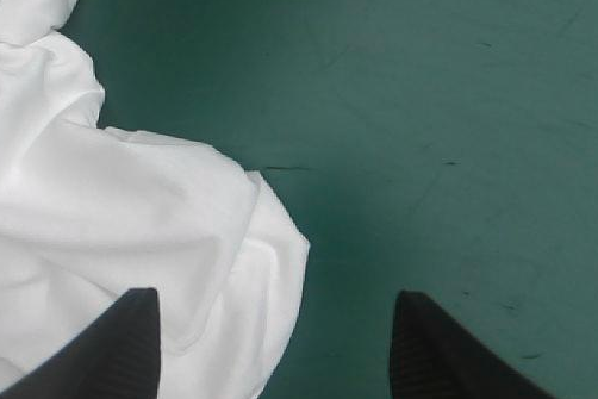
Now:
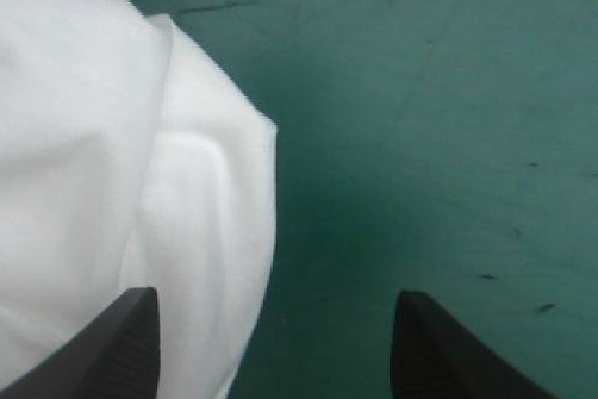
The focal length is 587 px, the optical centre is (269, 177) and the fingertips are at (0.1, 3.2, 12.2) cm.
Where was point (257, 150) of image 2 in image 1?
[296, 256]
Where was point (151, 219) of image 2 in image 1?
[232, 286]
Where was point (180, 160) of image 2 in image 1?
[253, 255]
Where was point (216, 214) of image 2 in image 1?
[267, 289]
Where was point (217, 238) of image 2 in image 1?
[265, 303]
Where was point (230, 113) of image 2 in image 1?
[285, 233]
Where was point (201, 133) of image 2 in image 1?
[267, 242]
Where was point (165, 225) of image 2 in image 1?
[238, 291]
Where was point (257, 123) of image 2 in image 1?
[299, 240]
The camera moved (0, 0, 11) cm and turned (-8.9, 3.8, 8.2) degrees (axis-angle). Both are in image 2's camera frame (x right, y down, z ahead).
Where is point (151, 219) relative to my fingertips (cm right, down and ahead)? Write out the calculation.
Same point in image 1: (232, 286)
Lens distortion: small
With the camera's turn undone = (232, 286) rotated by (8.9, -3.8, -8.2) degrees = (203, 201)
Parallax in x = 203 - 151 = 52 px
Pixels from centre = 203 - 269 = -66 px
Depth = (focal length × move right - pixels from centre × move ahead) / parallax = (587 × 0 - (-66) × 11) / 52 = (0 - (-726)) / 52 = 726 / 52 = 14.0 cm
Right of the camera = (x - centre x) × depth / focal length = (151 - 269) × 14.0 / 587 = -2.8 cm
Down from the camera = (y - centre y) × depth / focal length = (219 - 177) × 14.0 / 587 = 1.0 cm
Offset = (right, down, depth) - fingertips = (-2.8, 1.0, 14.0) - (0.1, 3.2, 12.2) = (-2.9, -2.2, 1.8) cm
Is that point where the fingertips would close? no
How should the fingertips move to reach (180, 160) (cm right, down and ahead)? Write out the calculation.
Same point in image 1: (253, 255)
Lens distortion: small
With the camera's turn undone = (253, 255) rotated by (8.9, -3.8, -8.2) degrees = (219, 168)
Parallax in x = 219 - 180 = 39 px
Pixels from centre = 219 - 269 = -50 px
Depth = (focal length × move right - pixels from centre × move ahead) / parallax = (587 × 0 - (-50) × 11) / 39 = (0 - (-550)) / 39 = 550 / 39 = 14.1 cm
Right of the camera = (x - centre x) × depth / focal length = (180 - 269) × 14.1 / 587 = -2.1 cm
Down from the camera = (y - centre y) × depth / focal length = (160 - 177) × 14.1 / 587 = -0.4 cm
Offset = (right, down, depth) - fingertips = (-2.1, -0.4, 14.1) - (0.1, 3.2, 12.2) = (-2.2, -3.6, 1.9) cm
Is that point where the fingertips would close? no
